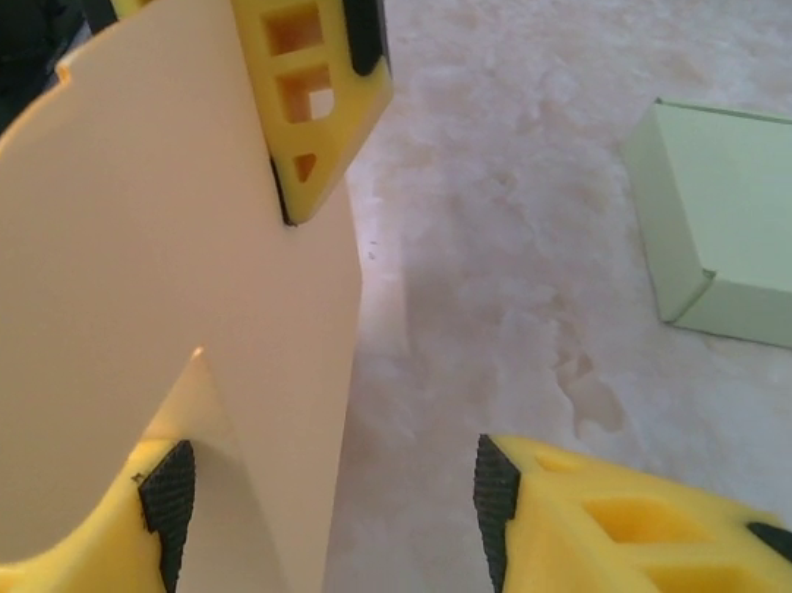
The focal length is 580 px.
left or right from the fingertips to the green box located at <725, 227>	right
jaw tips to the green box located at <725, 227> forward along the approach axis	196 mm
